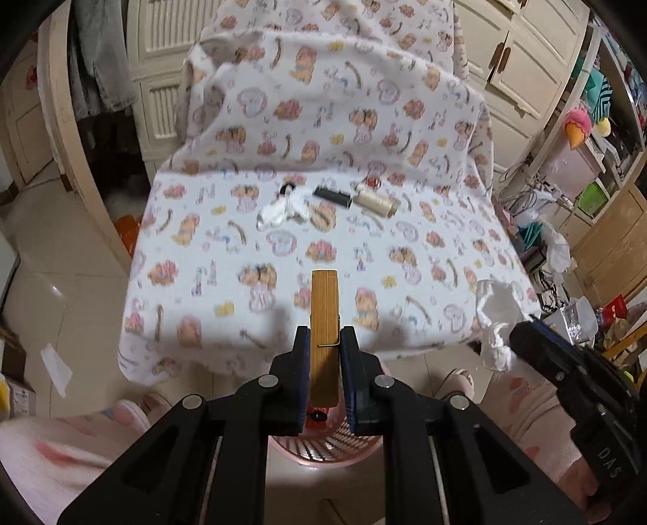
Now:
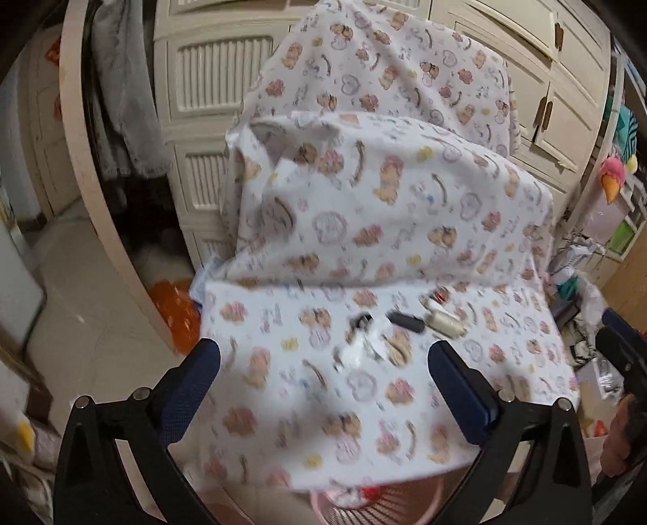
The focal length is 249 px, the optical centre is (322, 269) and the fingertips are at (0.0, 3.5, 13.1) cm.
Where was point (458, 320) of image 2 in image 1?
[387, 197]
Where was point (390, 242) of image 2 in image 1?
[312, 120]
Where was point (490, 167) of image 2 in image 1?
[405, 61]
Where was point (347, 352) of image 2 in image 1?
[268, 210]
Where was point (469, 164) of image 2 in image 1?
[381, 56]
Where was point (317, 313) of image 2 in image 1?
[247, 188]
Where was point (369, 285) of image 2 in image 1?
[301, 170]
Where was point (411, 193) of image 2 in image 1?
[326, 75]
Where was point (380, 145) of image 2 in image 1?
[296, 40]
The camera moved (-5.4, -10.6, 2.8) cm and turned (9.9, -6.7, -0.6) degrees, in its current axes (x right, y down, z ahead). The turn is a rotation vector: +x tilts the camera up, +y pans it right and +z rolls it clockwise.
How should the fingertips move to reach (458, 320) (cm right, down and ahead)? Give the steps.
Same point in image 1: (387, 197)
Lens distortion: too large to triangulate
Depth by eye ≈ 28.4 cm
Right of the camera ≈ 17.8 cm
Down from the camera ≈ 6.6 cm
Offset = (right, down, depth) - fingertips = (17.8, 6.6, 28.4) - (0.0, 3.5, 13.1) = (17.8, 3.1, 15.3) cm
Between the fingers? no
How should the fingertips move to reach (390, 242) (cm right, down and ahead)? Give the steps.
Same point in image 1: (312, 120)
Lens distortion: too large to triangulate
Depth by eye ≈ 26.7 cm
Right of the camera ≈ 7.6 cm
Down from the camera ≈ -2.9 cm
Offset = (right, down, depth) - fingertips = (7.6, -2.9, 26.7) - (0.0, 3.5, 13.1) = (7.6, -6.4, 13.6) cm
Between the fingers? no
